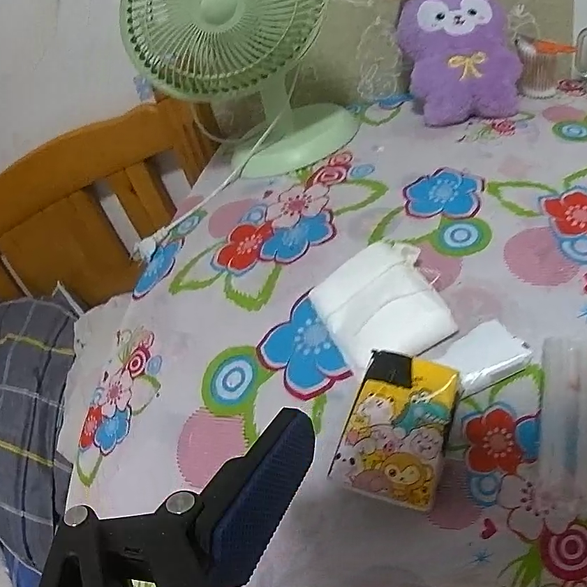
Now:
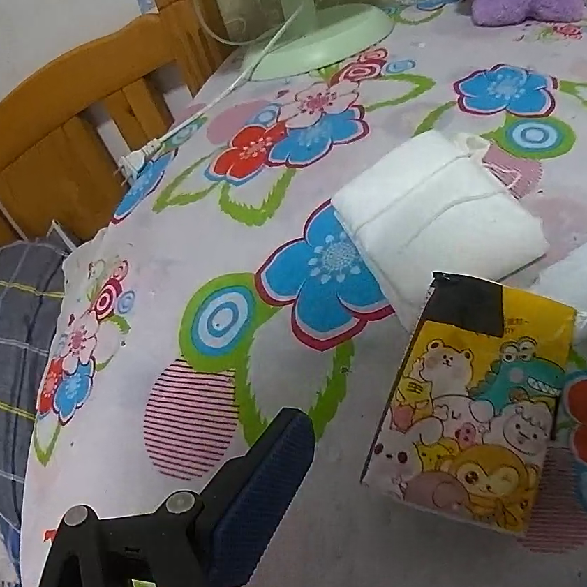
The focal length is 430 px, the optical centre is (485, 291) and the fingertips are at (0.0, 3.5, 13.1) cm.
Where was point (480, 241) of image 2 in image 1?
[407, 327]
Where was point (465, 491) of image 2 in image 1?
[389, 481]
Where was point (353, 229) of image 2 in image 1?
[324, 317]
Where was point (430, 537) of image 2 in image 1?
[372, 517]
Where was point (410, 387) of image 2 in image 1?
[356, 419]
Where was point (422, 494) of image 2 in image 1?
[363, 483]
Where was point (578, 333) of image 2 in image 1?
[468, 386]
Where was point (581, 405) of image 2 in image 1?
[474, 434]
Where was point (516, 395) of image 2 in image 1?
[418, 423]
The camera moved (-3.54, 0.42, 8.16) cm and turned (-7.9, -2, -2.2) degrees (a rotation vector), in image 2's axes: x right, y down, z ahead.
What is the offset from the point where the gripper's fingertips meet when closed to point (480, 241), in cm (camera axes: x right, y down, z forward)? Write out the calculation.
Same point in image 1: (407, 327)
Lens distortion: small
With the camera's turn undone = (407, 327) rotated by (7.9, 2, 2.2) degrees = (422, 265)
Disparity in x = 422 - 480 = -58 px
Pixels from centre = 422 - 485 = -63 px
Depth = (focal length × move right - pixels from centre × move ahead) / disparity = (430 × (-3.54) - (-63) × 8.16) / (-58) = (-1522.2 - (-514.08)) / (-58) = -1008.12 / (-58) = 17.4 cm
Right of the camera = (x - centre x) × depth / focal length = (480 - 485) × 17.4 / 430 = -0.2 cm
Down from the camera = (y - centre y) × depth / focal length = (241 - 291) × 17.4 / 430 = -2.0 cm
Offset = (right, down, depth) - fingertips = (-0.2, -2.0, 17.4) - (0.0, 3.5, 13.1) = (-0.2, -5.5, 4.3) cm
Between the fingers? no
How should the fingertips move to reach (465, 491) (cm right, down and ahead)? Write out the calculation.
Same point in image 1: (389, 481)
Lens distortion: too large to triangulate
Depth by eye ≈ 11.1 cm
Right of the camera ≈ -0.6 cm
Down from the camera ≈ 5.6 cm
Offset = (right, down, depth) - fingertips = (-0.6, 5.6, 11.1) - (0.0, 3.5, 13.1) = (-0.6, 2.1, -2.0) cm
Between the fingers? maybe
